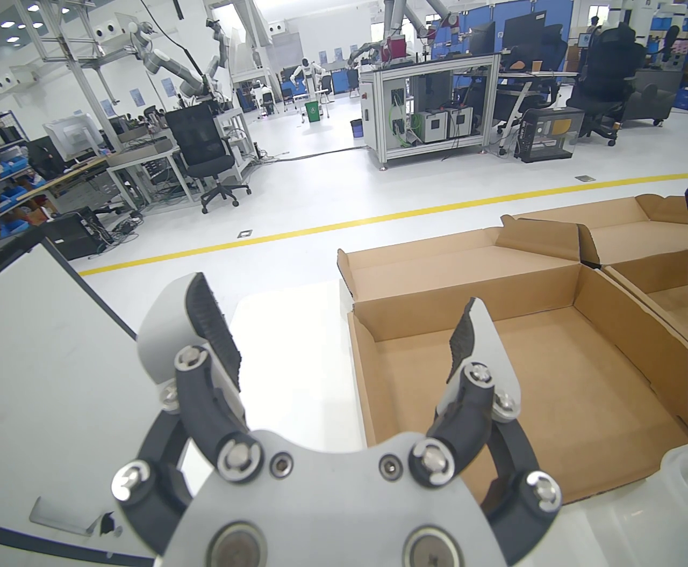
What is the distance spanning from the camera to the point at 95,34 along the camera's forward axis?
2.845 meters

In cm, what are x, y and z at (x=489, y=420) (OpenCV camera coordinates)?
(4.4, 3.8, 7.2)

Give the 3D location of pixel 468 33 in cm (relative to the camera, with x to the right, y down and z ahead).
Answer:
(143.5, -274.5, 255.9)

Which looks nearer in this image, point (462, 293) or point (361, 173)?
point (462, 293)

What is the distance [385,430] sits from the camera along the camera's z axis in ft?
0.767

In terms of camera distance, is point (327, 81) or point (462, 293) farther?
point (327, 81)

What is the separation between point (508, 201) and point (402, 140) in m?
1.447

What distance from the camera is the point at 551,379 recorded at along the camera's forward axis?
27.9cm

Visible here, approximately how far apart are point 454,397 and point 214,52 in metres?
5.218

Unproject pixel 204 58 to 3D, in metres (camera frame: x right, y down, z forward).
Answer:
(-1.929, -3.368, 3.550)

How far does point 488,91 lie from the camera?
8.237 ft

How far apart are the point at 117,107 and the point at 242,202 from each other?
288.8 cm

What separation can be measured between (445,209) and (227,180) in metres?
2.643

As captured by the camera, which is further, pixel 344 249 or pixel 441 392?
pixel 344 249

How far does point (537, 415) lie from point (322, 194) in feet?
8.847

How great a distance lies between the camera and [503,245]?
0.490 meters

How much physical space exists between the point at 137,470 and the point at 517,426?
0.110 meters

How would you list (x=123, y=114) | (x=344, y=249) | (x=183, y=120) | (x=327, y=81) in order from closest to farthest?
(x=344, y=249) → (x=183, y=120) → (x=123, y=114) → (x=327, y=81)

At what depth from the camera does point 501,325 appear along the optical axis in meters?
0.349

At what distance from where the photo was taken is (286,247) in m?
2.002

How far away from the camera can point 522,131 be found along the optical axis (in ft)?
8.019

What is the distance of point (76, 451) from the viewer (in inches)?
14.31

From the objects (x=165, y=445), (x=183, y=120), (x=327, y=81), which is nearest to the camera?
(x=165, y=445)
